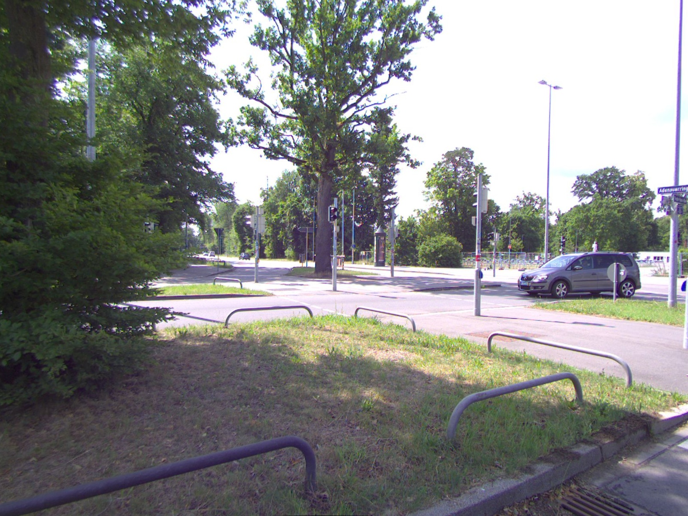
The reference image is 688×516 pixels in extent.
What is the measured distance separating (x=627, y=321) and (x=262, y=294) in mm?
9625

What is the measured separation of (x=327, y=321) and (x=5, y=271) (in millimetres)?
5703

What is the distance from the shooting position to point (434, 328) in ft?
27.4

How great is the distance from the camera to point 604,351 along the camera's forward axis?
22.0 ft

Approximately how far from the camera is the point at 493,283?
20.5 metres

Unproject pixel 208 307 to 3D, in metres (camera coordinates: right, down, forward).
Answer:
(-3.44, 1.20, 10.59)

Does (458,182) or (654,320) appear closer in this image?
(654,320)

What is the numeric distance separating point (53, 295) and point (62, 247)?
392 mm

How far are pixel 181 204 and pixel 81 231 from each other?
2828cm

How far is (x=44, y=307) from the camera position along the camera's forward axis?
3.40 metres

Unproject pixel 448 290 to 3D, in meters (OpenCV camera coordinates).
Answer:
(4.19, 1.23, 17.20)

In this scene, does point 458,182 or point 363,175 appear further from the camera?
point 458,182

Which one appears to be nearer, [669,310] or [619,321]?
[619,321]

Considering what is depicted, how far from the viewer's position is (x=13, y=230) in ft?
12.3

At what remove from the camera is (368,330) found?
24.4ft

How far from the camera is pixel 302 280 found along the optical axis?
19.3 meters

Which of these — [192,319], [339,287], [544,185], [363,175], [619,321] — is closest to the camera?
[192,319]

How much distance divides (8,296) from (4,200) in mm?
911

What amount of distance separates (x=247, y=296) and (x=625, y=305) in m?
10.5

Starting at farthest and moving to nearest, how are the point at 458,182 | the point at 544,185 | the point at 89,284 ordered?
the point at 458,182 > the point at 544,185 > the point at 89,284

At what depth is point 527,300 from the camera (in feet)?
45.8

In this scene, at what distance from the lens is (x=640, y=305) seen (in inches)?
463

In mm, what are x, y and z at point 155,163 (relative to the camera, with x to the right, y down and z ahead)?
(-13883, -6700, 30642)
